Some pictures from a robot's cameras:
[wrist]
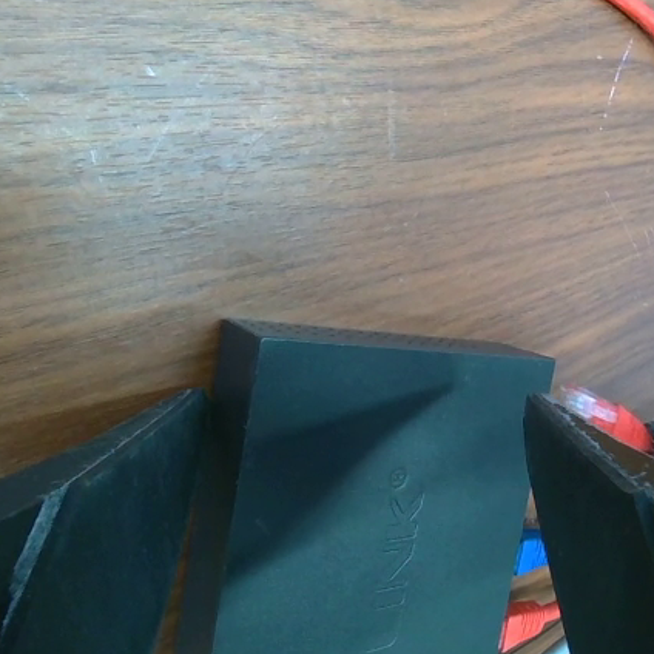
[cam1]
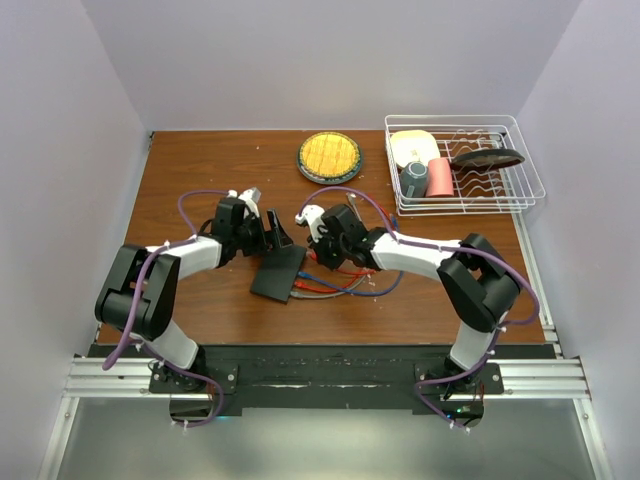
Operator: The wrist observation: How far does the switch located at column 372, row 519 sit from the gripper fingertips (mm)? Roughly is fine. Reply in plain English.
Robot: Straight-line range from the fingertips to the switch located at column 372, row 519: 32 millimetres.
